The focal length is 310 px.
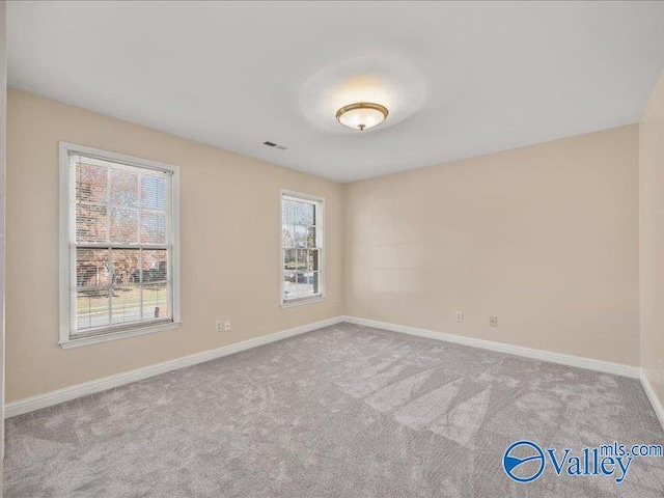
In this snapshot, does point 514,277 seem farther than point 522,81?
Yes

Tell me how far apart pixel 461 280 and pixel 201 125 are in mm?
3677

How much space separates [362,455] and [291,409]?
0.77m

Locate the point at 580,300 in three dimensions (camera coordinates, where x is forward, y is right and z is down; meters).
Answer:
(3.38, 2.70, 0.56)

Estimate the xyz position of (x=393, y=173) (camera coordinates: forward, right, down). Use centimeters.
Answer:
(496, 98, -120)

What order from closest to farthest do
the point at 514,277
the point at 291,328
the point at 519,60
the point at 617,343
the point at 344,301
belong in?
the point at 519,60
the point at 617,343
the point at 514,277
the point at 291,328
the point at 344,301

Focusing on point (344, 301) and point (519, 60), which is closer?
point (519, 60)

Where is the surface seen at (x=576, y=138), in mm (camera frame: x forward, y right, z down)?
(3398, 2667, -1206)

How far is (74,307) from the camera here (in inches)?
108

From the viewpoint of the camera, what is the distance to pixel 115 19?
1724mm

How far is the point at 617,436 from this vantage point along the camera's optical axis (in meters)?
2.13

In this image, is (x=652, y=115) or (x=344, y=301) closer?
(x=652, y=115)

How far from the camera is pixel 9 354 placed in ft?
7.91

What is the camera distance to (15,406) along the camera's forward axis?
2.41 m

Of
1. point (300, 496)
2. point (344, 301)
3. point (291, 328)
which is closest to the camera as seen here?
point (300, 496)

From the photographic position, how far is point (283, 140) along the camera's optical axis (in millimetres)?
3533

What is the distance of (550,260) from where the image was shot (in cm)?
356

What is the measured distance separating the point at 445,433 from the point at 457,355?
5.74 feet

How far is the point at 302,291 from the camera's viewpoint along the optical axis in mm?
5016

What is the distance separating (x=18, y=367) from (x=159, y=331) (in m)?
1.05

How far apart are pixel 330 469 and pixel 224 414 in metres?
1.04

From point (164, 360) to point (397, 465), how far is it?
2597 mm

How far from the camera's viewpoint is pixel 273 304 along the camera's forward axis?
4.44m
